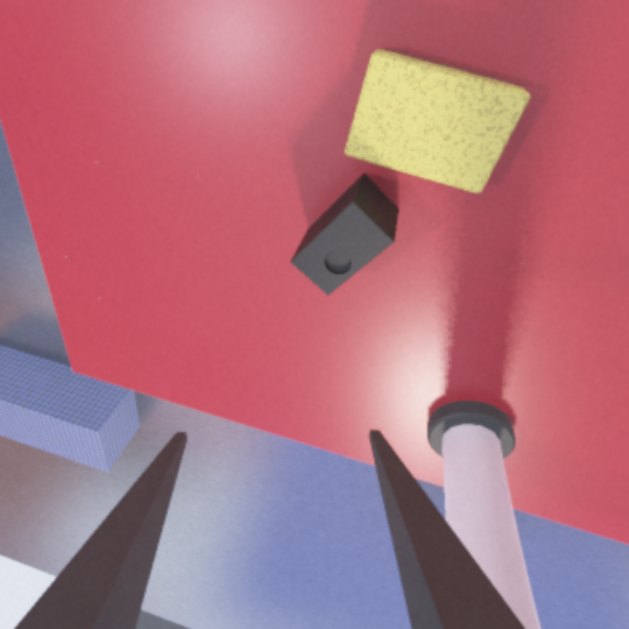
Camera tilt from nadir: 38 deg
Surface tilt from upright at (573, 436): 90 deg
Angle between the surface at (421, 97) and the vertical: 90 deg
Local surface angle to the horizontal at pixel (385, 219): 89 deg
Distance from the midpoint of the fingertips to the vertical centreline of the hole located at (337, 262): 2 centimeters
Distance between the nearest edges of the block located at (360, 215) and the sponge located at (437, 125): 2 centimeters
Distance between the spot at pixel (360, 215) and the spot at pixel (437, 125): 8 centimeters
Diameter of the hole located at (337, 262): 2 centimeters
